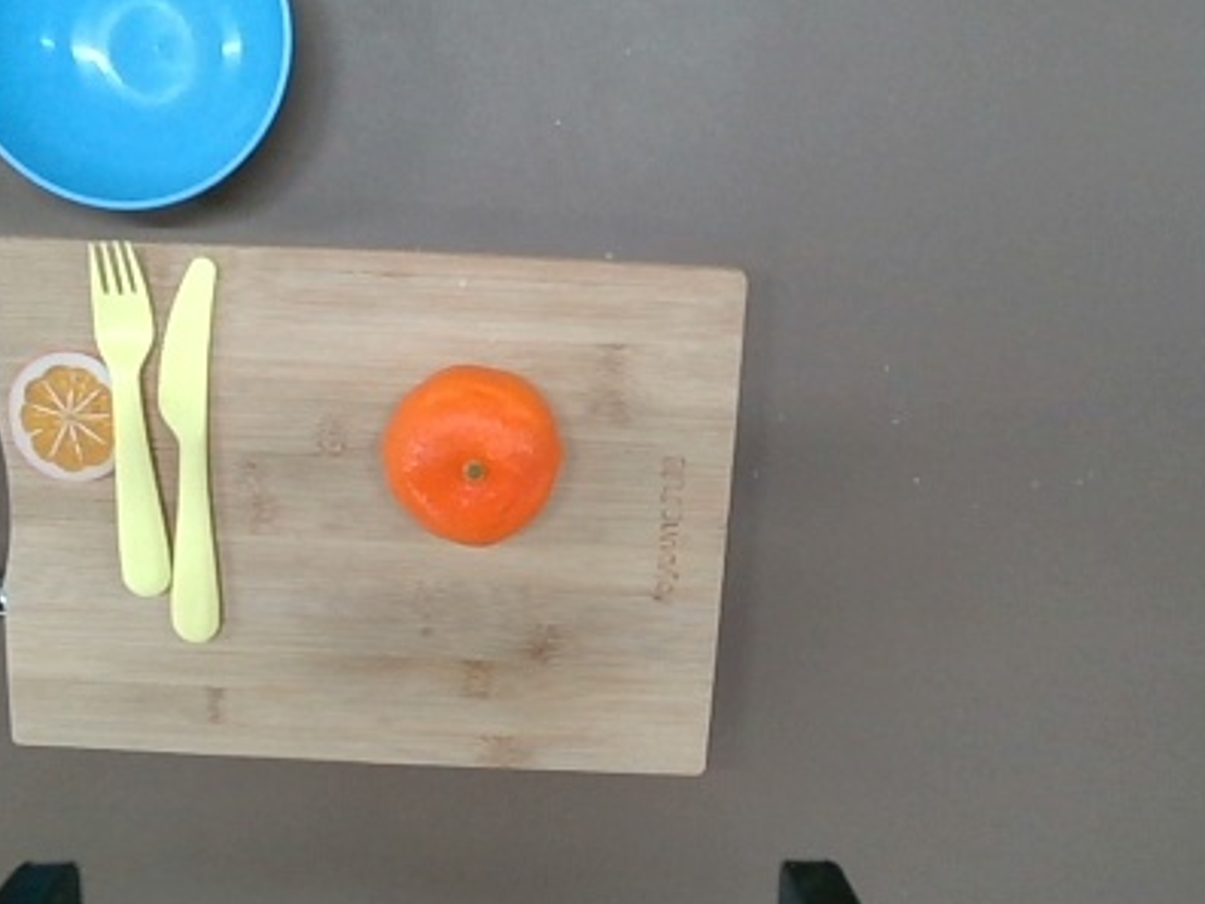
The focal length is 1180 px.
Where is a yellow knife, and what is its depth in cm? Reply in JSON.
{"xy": [190, 321], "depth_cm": 51.7}
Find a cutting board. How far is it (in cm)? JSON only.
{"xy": [381, 643], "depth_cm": 54.9}
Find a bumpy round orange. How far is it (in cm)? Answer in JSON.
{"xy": [476, 452], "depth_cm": 47.1}
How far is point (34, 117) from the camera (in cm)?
47.9
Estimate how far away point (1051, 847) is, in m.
0.582
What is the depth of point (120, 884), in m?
0.581
